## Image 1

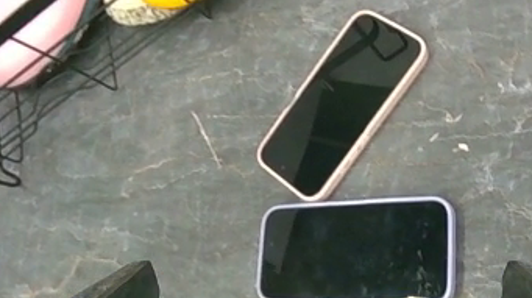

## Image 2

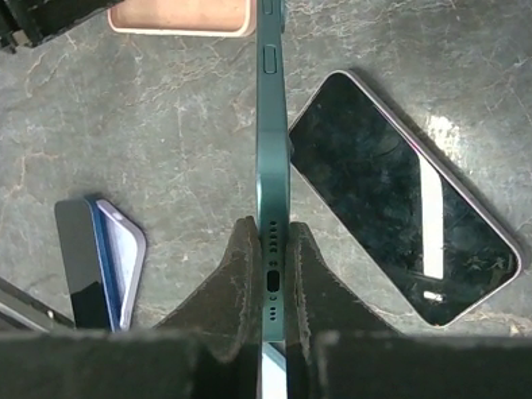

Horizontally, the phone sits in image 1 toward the right.
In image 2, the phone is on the right.
